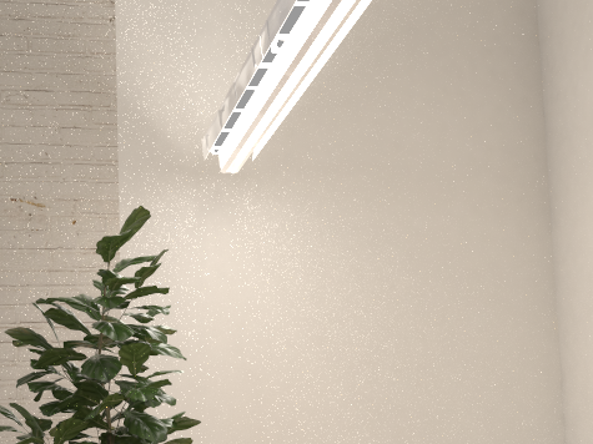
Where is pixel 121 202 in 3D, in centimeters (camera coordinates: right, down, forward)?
(-74, -8, 469)

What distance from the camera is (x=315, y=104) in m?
4.98

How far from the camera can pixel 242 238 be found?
4783mm

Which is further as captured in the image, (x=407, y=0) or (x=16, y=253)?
(x=407, y=0)

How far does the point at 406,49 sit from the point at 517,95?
0.57m

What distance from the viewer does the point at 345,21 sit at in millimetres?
2971

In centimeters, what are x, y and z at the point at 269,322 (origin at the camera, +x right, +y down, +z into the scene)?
(-12, 43, 473)

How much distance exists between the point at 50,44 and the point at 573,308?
254 cm

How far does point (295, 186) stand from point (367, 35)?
2.61 ft

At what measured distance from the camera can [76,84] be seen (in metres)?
4.75

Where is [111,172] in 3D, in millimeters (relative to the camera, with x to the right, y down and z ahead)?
(-779, -205, 4709)

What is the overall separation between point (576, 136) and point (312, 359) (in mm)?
1525

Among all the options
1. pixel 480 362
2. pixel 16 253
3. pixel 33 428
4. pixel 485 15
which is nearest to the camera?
pixel 33 428

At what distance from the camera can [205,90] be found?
4.88m

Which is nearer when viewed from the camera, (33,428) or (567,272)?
(33,428)

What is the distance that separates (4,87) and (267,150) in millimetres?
1136

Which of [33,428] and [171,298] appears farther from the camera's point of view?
[171,298]

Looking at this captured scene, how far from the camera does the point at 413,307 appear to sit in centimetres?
490

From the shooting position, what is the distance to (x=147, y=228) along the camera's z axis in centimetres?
470

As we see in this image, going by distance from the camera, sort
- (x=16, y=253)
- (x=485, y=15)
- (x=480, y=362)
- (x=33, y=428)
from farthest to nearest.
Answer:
(x=485, y=15), (x=480, y=362), (x=16, y=253), (x=33, y=428)

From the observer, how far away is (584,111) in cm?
485

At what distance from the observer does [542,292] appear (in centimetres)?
505

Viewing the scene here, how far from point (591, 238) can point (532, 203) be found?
44 cm
